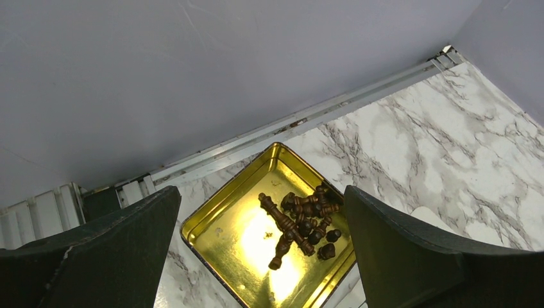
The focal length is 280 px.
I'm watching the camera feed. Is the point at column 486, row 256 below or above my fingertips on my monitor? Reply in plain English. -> In the camera image, the point at column 486, row 256 is below the fingertips.
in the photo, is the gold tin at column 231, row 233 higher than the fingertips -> No.
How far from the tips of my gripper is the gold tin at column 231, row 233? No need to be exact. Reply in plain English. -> The gap between the jaw tips and the gold tin at column 231, row 233 is about 23 cm.
